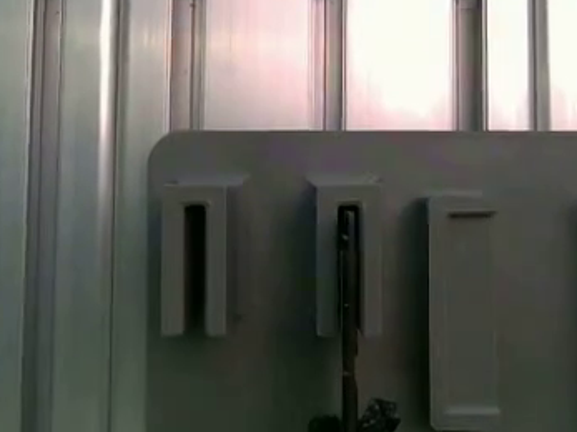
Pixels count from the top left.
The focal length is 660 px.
What's the camera depth reading for the point at (83, 318), in cm? Just the number. 18.5
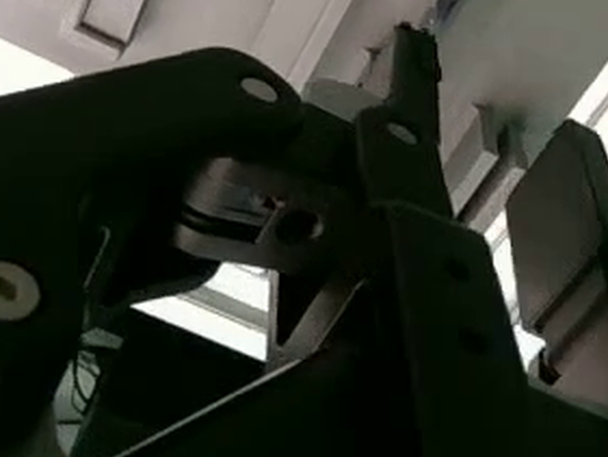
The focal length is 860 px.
What's the camera depth reading for the point at (258, 291), in cm? Just the number. 30.7
